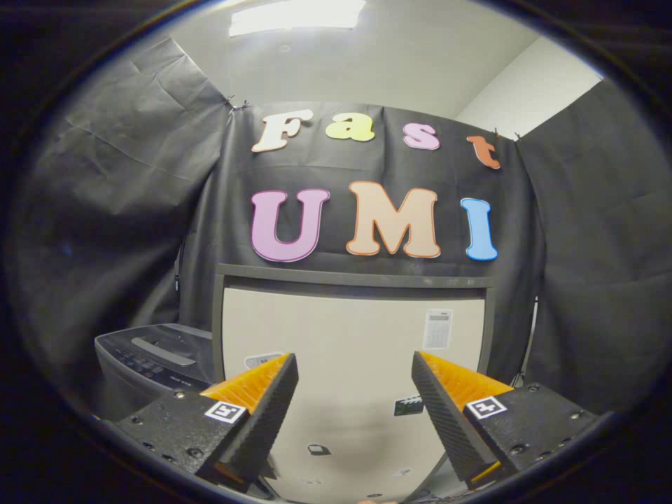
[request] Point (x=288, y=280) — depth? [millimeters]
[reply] 239 mm
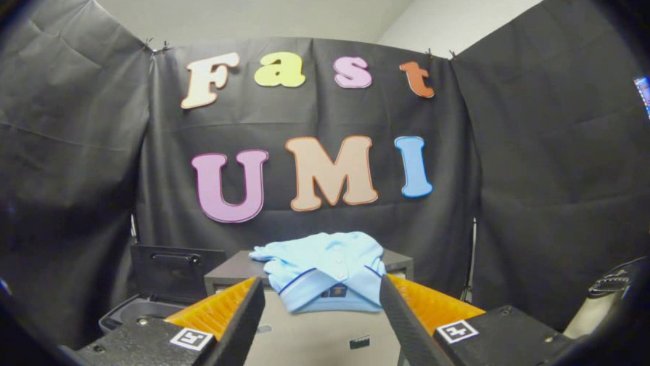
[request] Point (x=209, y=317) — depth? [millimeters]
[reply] 85 mm
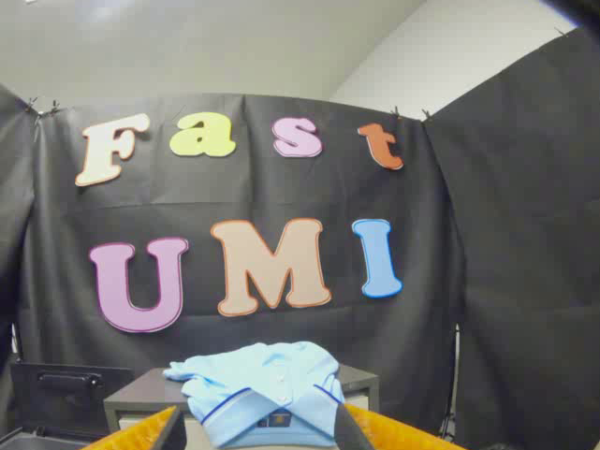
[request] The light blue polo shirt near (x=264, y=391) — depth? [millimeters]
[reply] 296 mm
